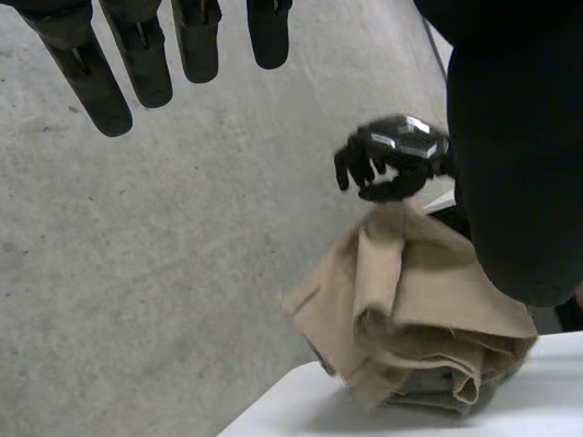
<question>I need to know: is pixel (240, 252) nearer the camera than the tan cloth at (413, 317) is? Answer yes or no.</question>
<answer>no</answer>
